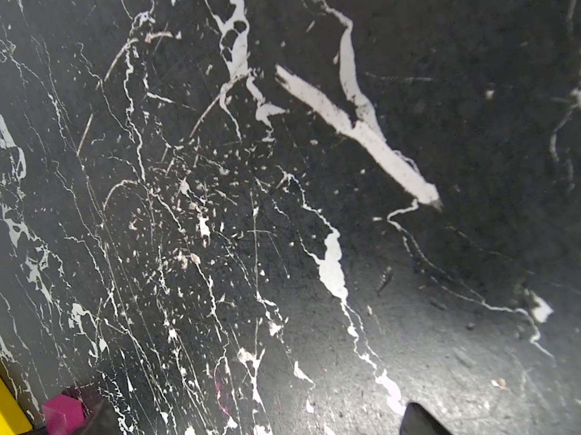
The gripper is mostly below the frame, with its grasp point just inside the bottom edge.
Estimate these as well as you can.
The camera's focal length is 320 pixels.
1. Which of the yellow bar near <1, 408> and the magenta block near <65, 417> has the smaller distance to the fingertips?
The magenta block
